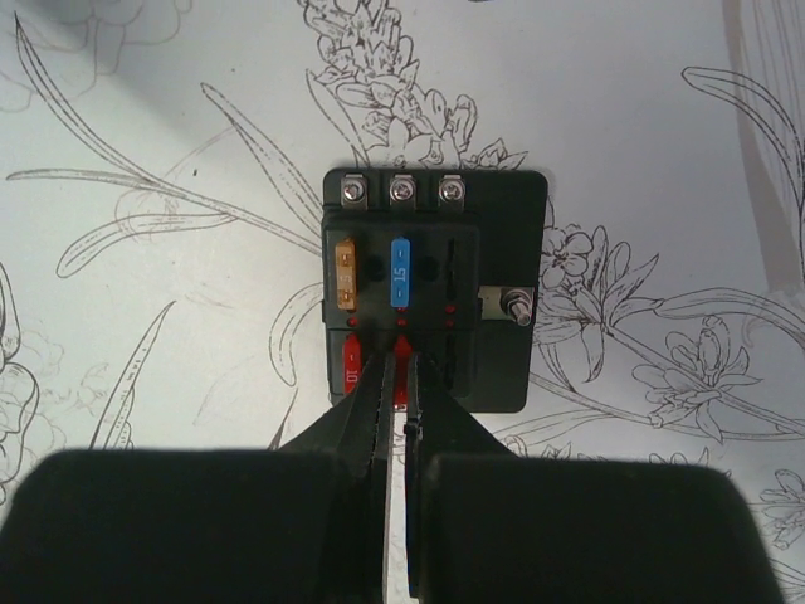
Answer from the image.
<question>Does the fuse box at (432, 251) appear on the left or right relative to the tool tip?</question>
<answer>Right!</answer>
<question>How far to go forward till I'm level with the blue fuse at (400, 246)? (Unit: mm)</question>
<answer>Roughly 20 mm.</answer>
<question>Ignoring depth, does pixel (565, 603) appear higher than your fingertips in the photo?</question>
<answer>No.</answer>
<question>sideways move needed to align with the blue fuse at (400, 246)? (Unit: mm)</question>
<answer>Best guess: 4 mm to the right.</answer>
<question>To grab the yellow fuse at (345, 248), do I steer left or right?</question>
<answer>Left, no doubt.</answer>
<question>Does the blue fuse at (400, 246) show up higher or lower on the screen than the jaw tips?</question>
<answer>The blue fuse at (400, 246) is higher in the picture.</answer>
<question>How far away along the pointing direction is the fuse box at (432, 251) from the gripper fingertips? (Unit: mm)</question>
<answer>24 mm ahead.</answer>
